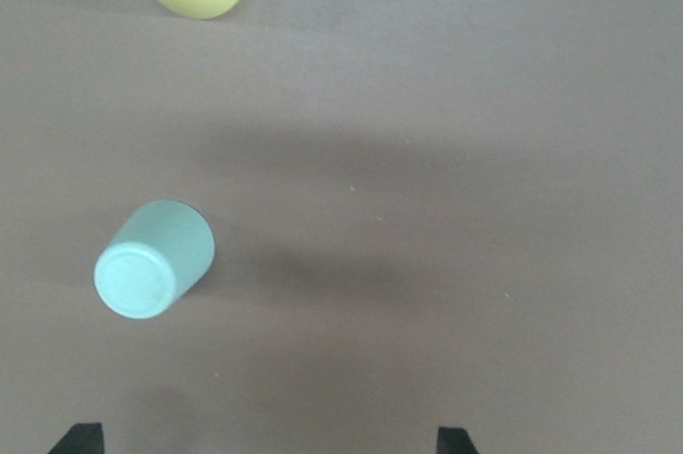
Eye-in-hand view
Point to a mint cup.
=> (152,259)
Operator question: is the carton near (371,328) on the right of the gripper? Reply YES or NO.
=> I can't answer that: there isn't a carton in the photo.
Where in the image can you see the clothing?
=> I can't find the clothing in this picture.
